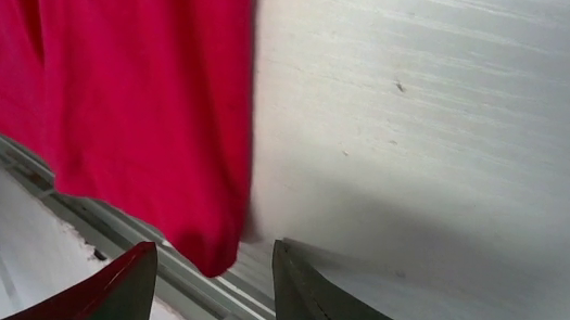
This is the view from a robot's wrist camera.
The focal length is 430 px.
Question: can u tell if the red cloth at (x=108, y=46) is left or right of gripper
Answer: left

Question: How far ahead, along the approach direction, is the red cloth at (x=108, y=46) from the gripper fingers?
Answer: approx. 5.5 centimetres

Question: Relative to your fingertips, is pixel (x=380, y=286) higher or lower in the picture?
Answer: lower

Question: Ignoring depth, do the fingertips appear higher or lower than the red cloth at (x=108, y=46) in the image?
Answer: lower

